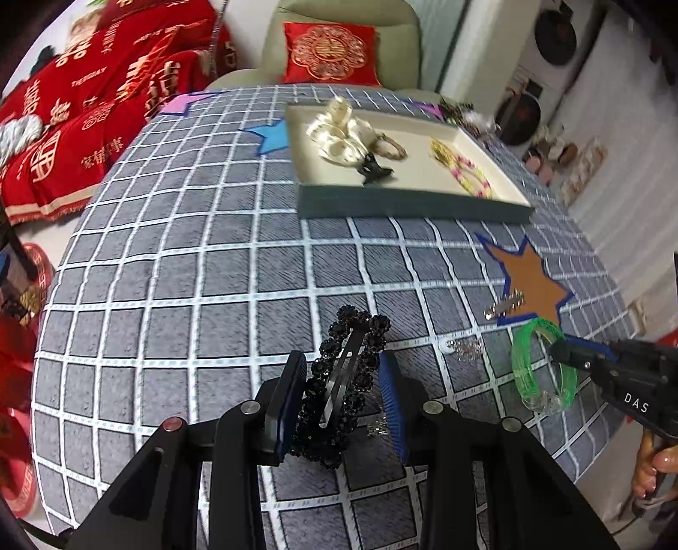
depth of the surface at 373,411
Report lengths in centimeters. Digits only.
13.5

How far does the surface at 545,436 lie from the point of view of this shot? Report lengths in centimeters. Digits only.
13.0

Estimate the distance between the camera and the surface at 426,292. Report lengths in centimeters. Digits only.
19.1

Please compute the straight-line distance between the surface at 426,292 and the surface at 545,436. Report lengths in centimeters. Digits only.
16.2

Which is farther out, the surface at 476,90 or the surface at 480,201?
surface at 476,90

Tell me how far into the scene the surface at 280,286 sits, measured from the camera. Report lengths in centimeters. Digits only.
17.4

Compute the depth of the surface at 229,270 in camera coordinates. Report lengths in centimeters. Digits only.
17.5

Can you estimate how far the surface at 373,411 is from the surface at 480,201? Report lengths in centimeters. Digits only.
21.9

